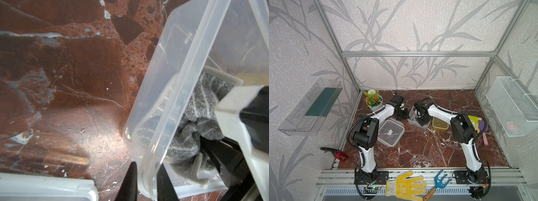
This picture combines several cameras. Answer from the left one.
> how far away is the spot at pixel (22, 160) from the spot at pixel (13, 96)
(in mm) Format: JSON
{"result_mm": 52}
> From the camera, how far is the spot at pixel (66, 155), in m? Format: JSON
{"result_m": 0.130}
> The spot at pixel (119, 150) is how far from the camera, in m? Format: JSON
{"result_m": 0.153}
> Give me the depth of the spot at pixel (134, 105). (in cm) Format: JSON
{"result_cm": 14.4}
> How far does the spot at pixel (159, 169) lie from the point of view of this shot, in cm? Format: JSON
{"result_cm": 8.2}
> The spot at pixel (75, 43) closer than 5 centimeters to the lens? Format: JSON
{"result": false}
